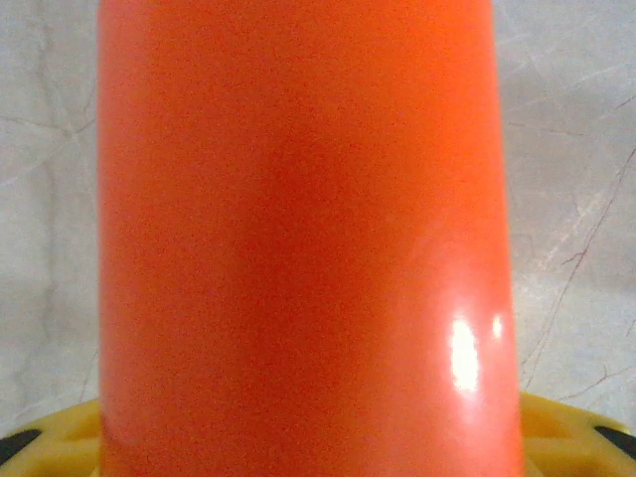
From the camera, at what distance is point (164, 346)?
0.051 metres

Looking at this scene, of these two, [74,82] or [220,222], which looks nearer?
[220,222]

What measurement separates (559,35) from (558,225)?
53 millimetres

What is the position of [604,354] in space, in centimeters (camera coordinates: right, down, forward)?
(8.9, 3.5, 11.8)

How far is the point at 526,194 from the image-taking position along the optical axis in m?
0.112

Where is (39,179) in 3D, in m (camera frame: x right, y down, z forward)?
(-0.074, -0.016, 0.105)

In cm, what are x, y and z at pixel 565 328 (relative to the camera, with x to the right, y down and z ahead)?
(7.7, 2.7, 11.7)

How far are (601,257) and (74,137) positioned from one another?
15.4cm

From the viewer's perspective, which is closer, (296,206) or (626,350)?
(296,206)

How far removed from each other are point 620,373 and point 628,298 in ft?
0.077

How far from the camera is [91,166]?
0.105 metres

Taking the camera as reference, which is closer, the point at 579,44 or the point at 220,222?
the point at 220,222

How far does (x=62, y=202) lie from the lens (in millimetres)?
106

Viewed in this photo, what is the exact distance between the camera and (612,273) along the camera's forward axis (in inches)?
4.56

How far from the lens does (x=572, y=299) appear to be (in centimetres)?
11.6

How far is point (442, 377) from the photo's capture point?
0.049m

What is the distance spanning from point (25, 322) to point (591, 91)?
0.173 meters

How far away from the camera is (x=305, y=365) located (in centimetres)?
4.7

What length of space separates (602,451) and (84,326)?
11.9cm

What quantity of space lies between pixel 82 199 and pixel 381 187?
0.092 m

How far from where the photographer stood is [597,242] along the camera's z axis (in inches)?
4.51
